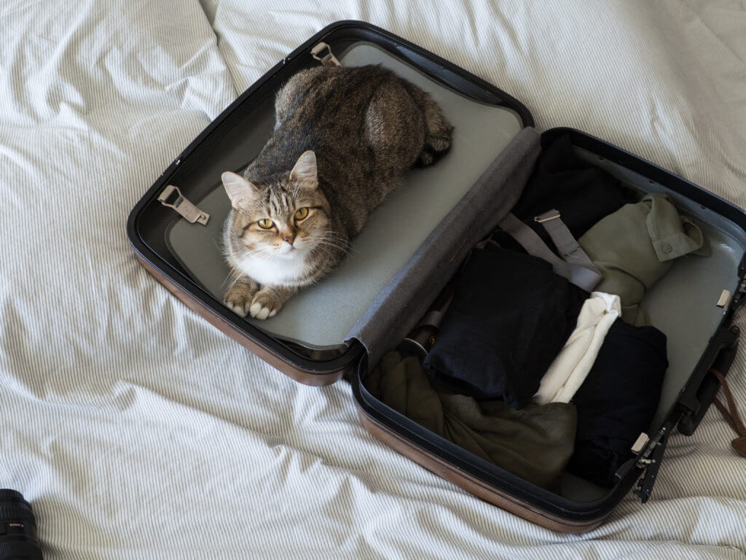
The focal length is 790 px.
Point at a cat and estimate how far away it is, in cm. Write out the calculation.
Pixel: (322, 178)
Edge pixels: (226, 303), (398, 79)
Apparent span = sqrt((398 - 226)^2 + (303 - 79)^2) = 282 px
Actual span: about 39.0 cm
Depth = focal length * actual span / apparent span = 790 * 39.0 / 282 = 109.3 cm
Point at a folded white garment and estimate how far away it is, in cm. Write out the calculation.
Pixel: (580, 348)
Edge pixels: (544, 404), (611, 294)
Apparent span = sqrt((611 - 544)^2 + (404 - 294)^2) = 129 px
Actual span: about 16.8 cm
Depth = focal length * actual span / apparent span = 790 * 16.8 / 129 = 102.9 cm
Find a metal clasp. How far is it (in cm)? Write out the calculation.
Pixel: (183, 205)
Edge pixels: (162, 190), (207, 223)
Apparent span = sqrt((207 - 162)^2 + (223 - 190)^2) = 56 px
Actual span: about 7.6 cm
Depth = focal length * actual span / apparent span = 790 * 7.6 / 56 = 107.2 cm
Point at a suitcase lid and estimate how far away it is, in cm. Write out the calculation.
Pixel: (229, 152)
Edge pixels: (181, 296), (470, 74)
Apparent span = sqrt((470 - 181)^2 + (296 - 74)^2) = 364 px
Actual span: about 50.9 cm
Depth = focal length * actual span / apparent span = 790 * 50.9 / 364 = 110.5 cm
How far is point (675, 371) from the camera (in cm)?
106.0
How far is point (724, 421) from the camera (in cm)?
103.0
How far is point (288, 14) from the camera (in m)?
1.278
